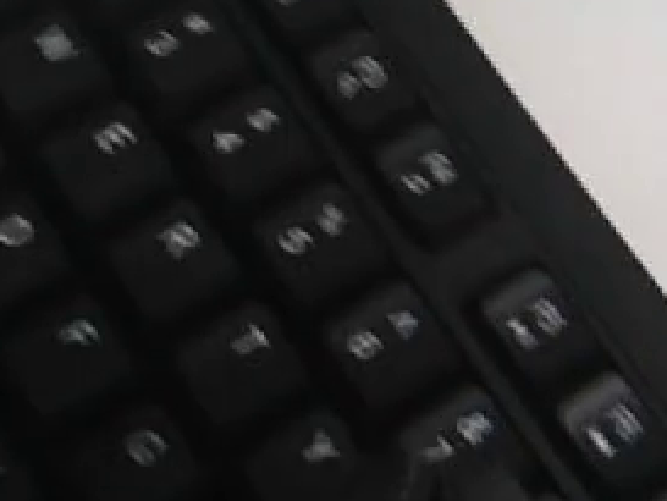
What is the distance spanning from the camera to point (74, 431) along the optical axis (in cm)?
16.9

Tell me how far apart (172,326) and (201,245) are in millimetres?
12

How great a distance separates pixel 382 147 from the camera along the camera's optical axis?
18.0cm

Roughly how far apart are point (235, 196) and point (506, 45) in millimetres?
64

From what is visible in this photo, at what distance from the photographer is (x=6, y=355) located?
0.171 meters

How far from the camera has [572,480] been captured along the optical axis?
6.57 inches

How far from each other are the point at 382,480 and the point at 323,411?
62mm

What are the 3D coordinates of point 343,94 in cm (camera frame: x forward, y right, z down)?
(18.3, 0.2, -2.4)

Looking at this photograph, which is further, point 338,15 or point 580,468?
point 338,15

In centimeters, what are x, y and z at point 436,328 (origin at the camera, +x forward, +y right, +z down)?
(17.2, 1.5, 1.1)

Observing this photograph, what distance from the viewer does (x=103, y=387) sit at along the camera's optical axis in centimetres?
17.0

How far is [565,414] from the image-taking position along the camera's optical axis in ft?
0.551

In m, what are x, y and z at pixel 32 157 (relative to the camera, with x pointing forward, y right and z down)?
(0.182, -0.044, -0.014)

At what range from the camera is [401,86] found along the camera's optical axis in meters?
0.183

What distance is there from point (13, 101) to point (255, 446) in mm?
63

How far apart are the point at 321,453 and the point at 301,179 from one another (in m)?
0.041

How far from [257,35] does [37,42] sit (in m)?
0.033

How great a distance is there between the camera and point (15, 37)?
7.32 inches

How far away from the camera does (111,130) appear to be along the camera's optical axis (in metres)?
0.181
